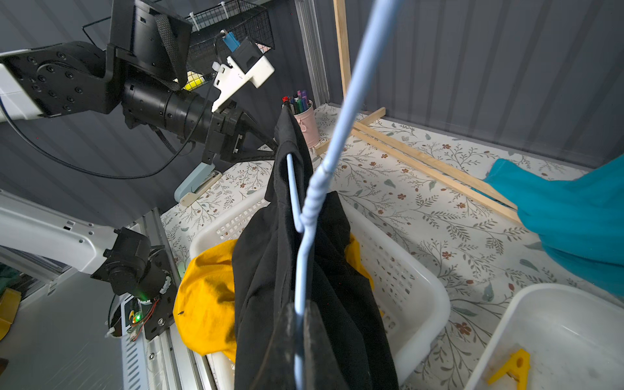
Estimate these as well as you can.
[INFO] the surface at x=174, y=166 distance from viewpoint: 0.69 m
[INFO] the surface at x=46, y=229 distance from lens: 0.32 m
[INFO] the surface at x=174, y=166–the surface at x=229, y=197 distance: 0.22 m
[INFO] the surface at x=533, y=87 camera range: 0.43 m
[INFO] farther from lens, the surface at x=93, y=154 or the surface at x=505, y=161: The surface at x=93, y=154
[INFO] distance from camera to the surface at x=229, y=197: 0.64 m
